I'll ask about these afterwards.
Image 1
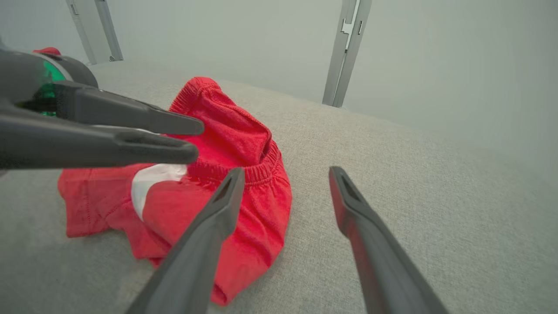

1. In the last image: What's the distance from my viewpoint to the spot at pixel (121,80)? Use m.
~0.436 meters
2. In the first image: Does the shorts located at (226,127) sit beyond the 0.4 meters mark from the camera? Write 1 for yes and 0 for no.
0
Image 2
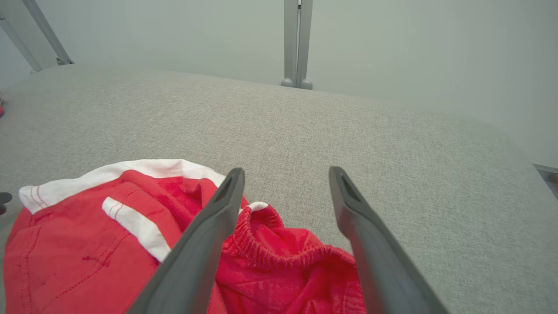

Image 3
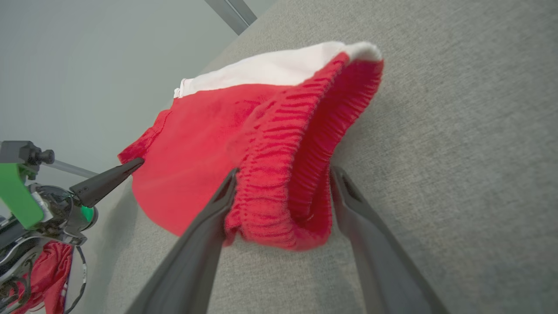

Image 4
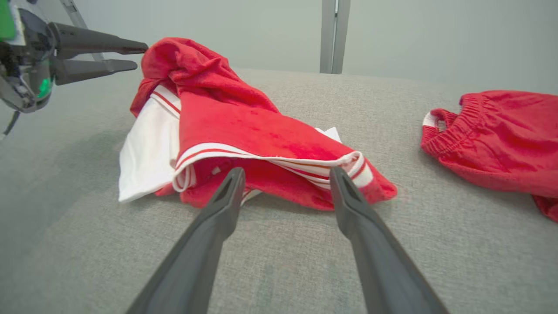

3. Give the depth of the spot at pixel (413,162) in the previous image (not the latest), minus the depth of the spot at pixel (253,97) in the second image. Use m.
-0.257 meters
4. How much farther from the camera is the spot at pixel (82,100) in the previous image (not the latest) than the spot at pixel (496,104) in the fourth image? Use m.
0.453 meters
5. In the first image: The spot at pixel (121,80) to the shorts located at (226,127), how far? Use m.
~0.389 meters
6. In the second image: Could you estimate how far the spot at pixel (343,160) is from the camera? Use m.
~0.253 meters
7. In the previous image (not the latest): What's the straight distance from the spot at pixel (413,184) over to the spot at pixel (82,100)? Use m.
~0.917 meters
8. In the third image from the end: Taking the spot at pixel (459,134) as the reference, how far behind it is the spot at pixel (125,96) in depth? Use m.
~0.061 meters
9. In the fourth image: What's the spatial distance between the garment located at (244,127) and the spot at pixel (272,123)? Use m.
~0.023 meters
